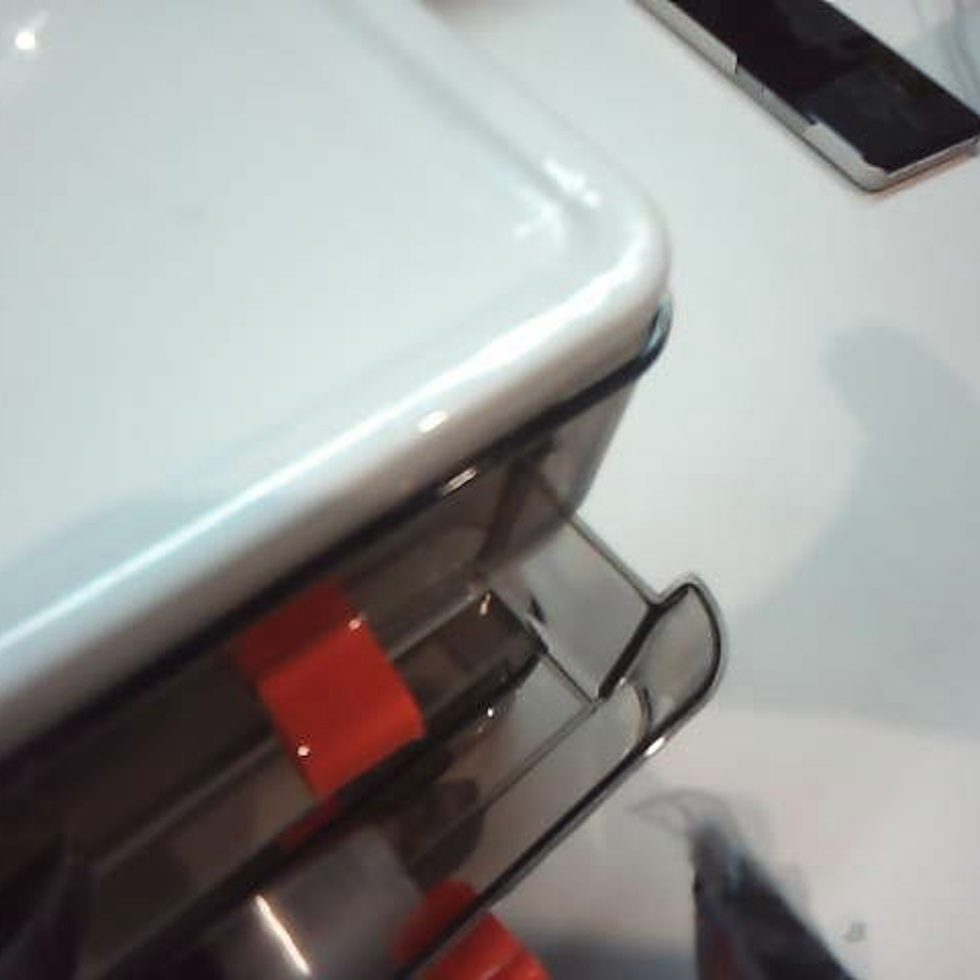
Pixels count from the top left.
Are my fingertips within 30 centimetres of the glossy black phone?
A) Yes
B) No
B
